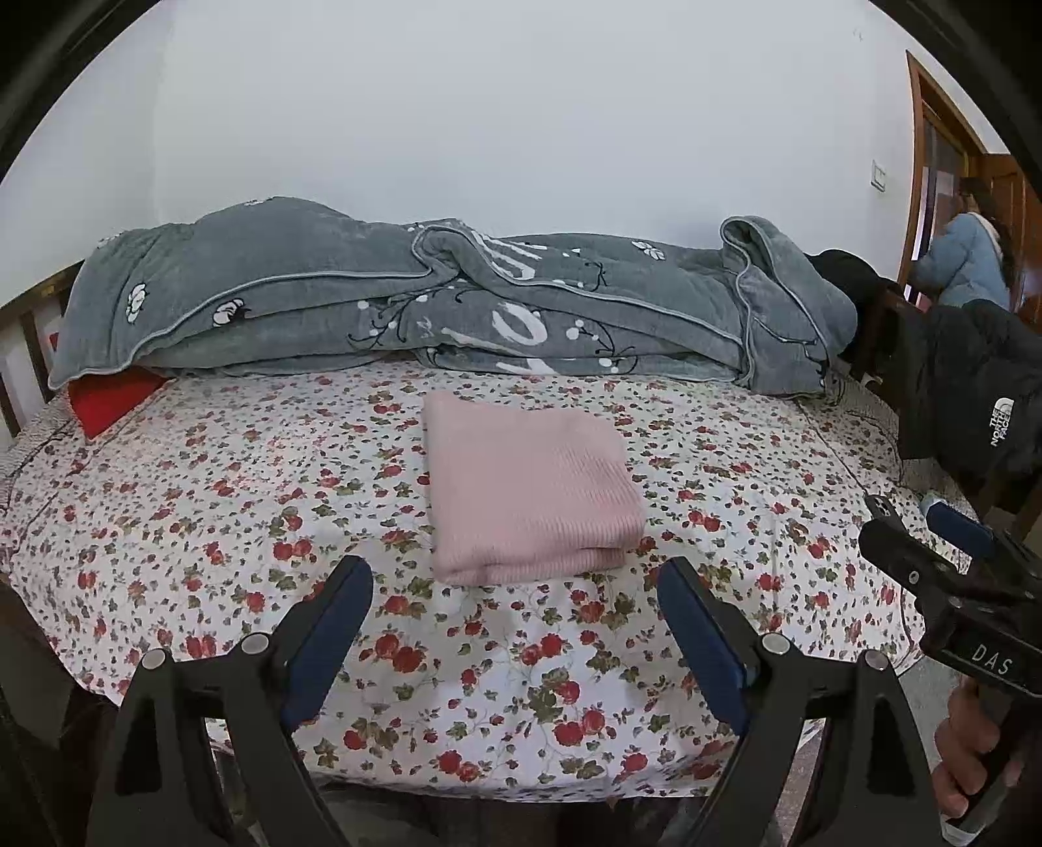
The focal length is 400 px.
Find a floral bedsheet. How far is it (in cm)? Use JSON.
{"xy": [179, 530], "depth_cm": 33.0}
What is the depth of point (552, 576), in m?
0.340
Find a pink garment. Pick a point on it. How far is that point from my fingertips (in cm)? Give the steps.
Where the fingertips would meet: pixel (513, 557), depth ≈ 13.1 cm
Pink garment: pixel (533, 495), depth ≈ 35.1 cm
Ahead = object depth - fingertip depth = 35.1 - 13.1 = 22.0 cm
Right of the fingertips ≈ 1.7 cm
Down from the fingertips ≈ 0.3 cm
Total distance = √(ahead² + right² + down²) = √(22.0² + 1.7² + 0.3²) = 22.1 cm
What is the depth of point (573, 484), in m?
0.365
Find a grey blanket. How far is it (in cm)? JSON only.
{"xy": [280, 283], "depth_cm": 53.2}
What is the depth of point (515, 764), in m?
0.236
